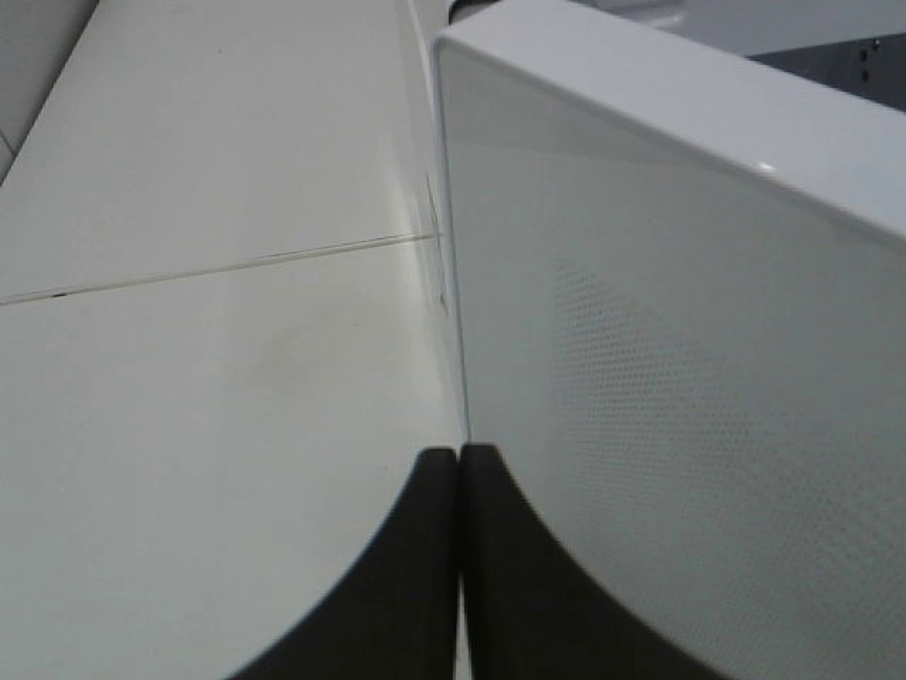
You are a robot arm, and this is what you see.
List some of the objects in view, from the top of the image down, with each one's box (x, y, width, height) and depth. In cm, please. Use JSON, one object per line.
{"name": "white panel", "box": [437, 0, 469, 680], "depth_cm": 14.1}
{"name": "white panel", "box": [0, 0, 416, 298], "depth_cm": 65.4}
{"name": "white panel", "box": [0, 244, 461, 436], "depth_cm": 39.3}

